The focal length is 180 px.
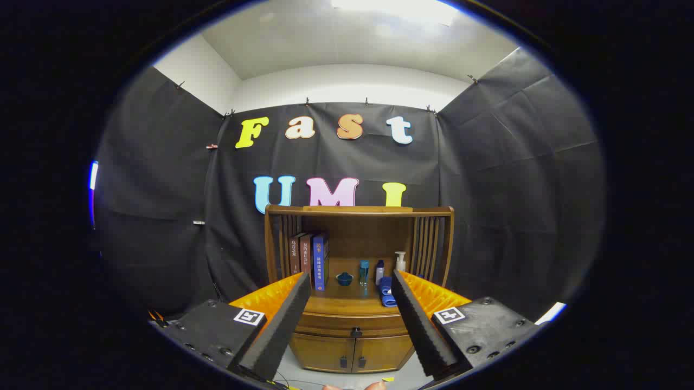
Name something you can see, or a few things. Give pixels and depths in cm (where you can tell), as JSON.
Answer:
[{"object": "cabinet", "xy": [354, 336]}, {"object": "table", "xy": [347, 303], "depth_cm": 53.3}]

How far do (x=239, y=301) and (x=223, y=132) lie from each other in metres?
1.71

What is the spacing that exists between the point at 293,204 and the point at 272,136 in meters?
0.64

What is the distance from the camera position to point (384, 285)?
56.3 centimetres

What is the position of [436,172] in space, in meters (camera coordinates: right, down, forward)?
(0.620, -0.249, 1.176)

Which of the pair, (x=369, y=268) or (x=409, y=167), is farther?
(x=409, y=167)

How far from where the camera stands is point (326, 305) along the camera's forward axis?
51.0cm

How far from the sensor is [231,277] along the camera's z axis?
41.25 inches

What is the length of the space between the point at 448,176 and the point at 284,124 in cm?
132.1

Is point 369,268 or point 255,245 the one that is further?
point 255,245

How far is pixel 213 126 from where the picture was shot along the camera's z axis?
1069 mm

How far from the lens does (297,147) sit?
1183mm

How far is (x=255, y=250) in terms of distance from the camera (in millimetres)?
1072

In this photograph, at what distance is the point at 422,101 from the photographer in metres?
1.40

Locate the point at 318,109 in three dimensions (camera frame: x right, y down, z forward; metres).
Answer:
(-0.267, -0.873, 1.258)

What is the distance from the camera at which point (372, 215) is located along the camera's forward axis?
18.23 inches

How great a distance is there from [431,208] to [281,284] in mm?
481

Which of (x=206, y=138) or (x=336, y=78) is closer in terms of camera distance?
(x=206, y=138)
